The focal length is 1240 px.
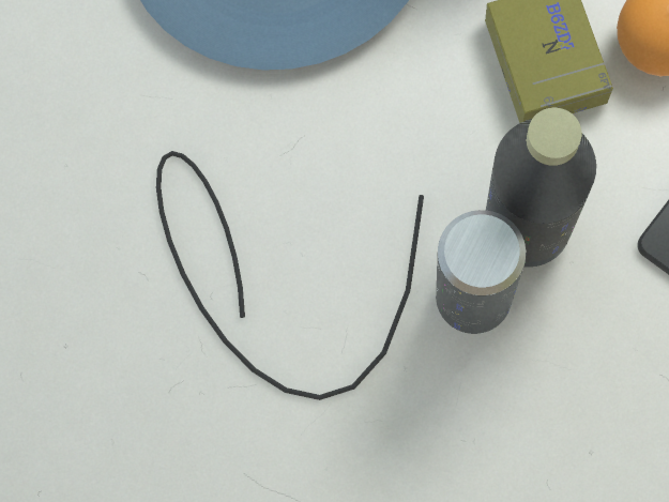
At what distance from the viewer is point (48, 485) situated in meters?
0.858

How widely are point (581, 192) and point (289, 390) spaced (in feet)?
0.829

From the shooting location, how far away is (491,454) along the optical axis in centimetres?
84.2

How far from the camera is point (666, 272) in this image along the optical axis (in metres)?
0.861

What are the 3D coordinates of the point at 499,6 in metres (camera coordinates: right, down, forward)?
(0.118, -0.175, 0.888)

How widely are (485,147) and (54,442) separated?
0.368m

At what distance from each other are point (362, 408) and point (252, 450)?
0.081m

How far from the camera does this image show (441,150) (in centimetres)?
89.8

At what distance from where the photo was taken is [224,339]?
0.871m

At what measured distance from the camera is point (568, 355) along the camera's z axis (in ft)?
2.803

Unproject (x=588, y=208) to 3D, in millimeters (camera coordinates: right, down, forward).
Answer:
(181, -31, 879)

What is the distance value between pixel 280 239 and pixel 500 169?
0.205 meters

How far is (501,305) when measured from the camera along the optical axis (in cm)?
78.5

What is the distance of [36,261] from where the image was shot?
0.899 meters
